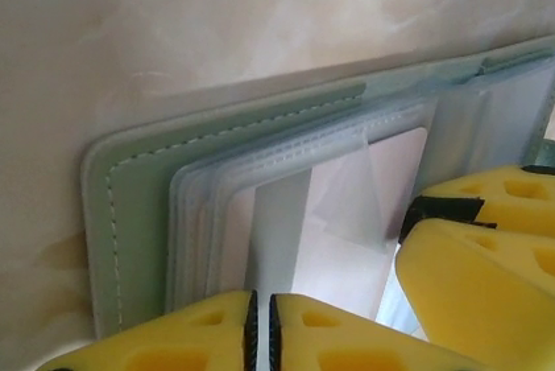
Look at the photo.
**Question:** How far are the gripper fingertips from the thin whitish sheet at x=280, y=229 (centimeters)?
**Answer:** 1.6

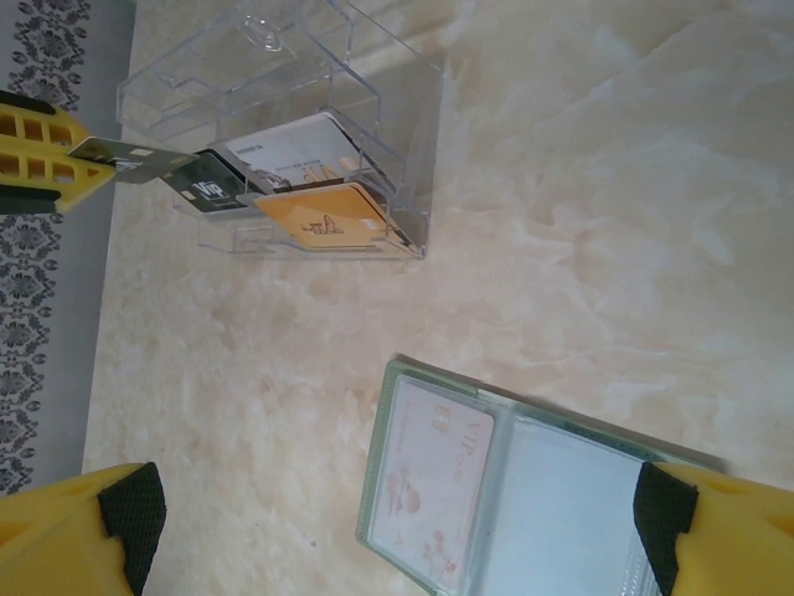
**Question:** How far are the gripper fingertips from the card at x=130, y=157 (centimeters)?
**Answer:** 26.5

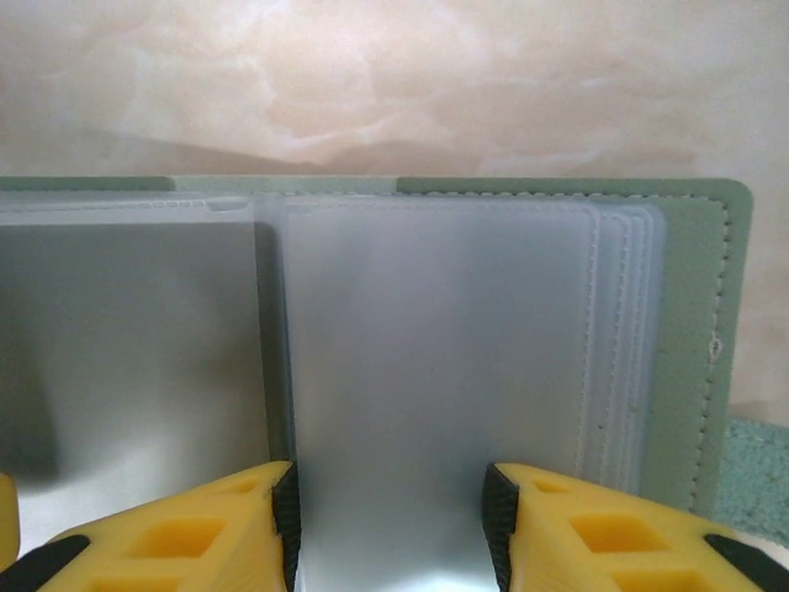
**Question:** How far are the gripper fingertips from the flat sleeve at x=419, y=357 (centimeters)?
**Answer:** 2.8

